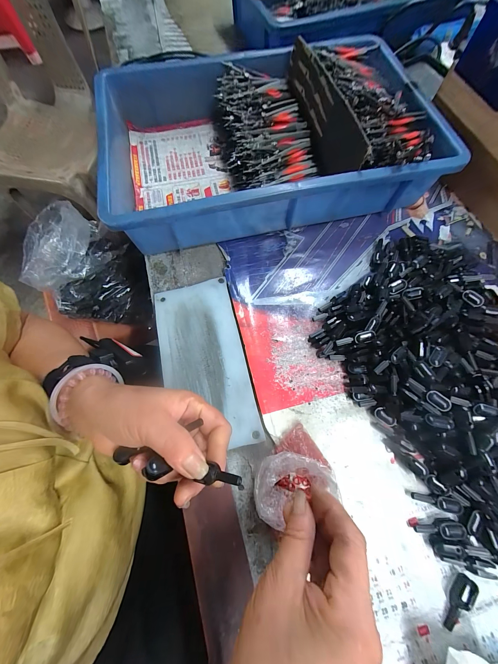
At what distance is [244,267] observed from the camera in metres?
0.331

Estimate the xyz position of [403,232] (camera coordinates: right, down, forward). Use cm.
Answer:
(22.3, -14.4, 35.4)

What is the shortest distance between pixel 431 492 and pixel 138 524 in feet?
1.073

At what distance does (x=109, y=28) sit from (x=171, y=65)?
421mm

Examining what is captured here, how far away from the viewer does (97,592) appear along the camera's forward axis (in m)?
0.255

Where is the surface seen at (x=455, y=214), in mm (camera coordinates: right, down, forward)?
(302, -172, 358)

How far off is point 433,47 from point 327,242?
47.9 cm

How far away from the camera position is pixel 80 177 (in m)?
0.765

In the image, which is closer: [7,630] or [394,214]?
[7,630]

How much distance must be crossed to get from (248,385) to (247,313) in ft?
0.293

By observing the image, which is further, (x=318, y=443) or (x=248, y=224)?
(x=248, y=224)

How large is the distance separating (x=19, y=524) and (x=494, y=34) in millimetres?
655

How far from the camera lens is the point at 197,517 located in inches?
9.17

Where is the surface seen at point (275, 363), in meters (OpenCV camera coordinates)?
(0.031, 0.036, 0.285)

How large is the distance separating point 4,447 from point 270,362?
23.8cm

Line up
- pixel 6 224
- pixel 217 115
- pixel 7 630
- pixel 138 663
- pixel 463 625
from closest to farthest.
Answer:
pixel 7 630 < pixel 463 625 < pixel 138 663 < pixel 217 115 < pixel 6 224

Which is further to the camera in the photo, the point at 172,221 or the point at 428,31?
the point at 428,31

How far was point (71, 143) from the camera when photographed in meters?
0.958

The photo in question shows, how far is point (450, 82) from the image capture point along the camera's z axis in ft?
1.097

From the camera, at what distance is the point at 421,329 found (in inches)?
10.16

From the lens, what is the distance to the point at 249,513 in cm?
23.8

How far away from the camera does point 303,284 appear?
32.3 cm

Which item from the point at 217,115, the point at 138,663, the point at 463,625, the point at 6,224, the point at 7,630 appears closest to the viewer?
the point at 7,630
